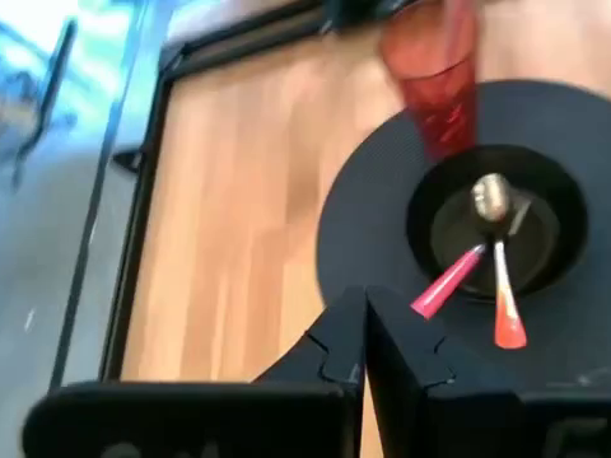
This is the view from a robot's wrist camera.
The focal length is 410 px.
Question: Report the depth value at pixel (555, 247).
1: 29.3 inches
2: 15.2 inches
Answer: 2

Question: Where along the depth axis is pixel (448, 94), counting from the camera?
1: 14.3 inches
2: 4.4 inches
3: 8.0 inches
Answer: 1

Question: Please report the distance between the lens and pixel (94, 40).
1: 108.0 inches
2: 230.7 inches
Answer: 1

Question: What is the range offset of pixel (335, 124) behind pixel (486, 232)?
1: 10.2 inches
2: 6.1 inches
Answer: 2

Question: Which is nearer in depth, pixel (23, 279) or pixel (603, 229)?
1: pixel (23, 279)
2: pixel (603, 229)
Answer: 2

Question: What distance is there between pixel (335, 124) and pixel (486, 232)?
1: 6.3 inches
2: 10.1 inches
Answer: 2

